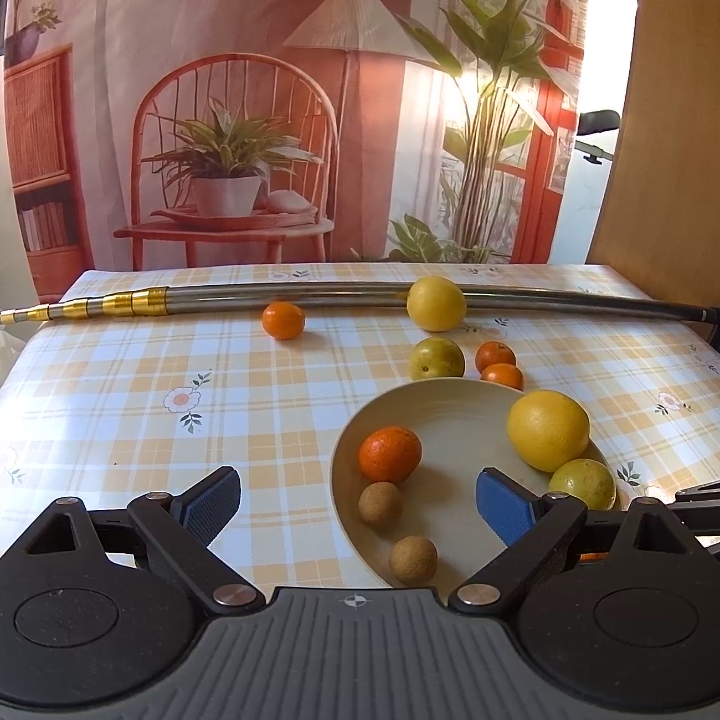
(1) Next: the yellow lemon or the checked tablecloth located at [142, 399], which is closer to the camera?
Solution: checked tablecloth
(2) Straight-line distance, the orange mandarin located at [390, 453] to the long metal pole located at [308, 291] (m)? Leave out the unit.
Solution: 0.237
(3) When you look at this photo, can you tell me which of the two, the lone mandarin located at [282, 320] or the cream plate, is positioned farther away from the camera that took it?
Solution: lone mandarin
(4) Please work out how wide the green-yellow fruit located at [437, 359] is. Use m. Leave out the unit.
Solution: 0.045
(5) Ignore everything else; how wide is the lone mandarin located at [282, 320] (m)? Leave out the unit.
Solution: 0.041
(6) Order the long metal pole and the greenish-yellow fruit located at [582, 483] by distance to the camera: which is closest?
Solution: greenish-yellow fruit
